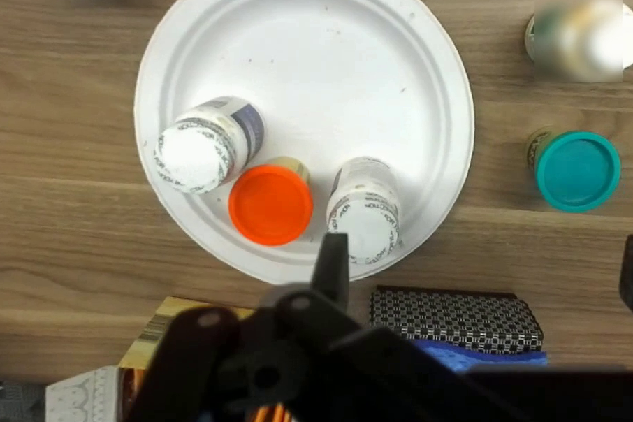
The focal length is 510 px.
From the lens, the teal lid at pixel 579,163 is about thirty-one centimetres away.
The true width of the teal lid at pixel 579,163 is five centimetres.
